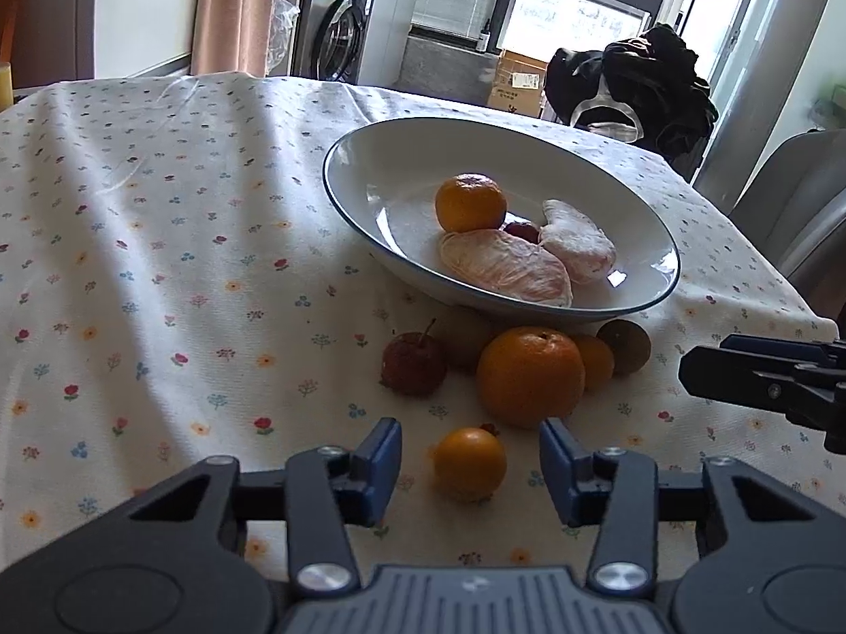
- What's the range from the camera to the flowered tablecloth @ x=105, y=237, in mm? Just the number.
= 199
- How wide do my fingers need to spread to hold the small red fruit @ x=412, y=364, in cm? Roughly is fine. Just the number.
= 3
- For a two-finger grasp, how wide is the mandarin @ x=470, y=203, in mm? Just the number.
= 38
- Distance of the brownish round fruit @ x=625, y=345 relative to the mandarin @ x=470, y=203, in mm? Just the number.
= 108
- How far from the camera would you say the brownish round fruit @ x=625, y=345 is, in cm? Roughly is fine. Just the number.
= 23
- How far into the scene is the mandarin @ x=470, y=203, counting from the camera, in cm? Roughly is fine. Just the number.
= 26
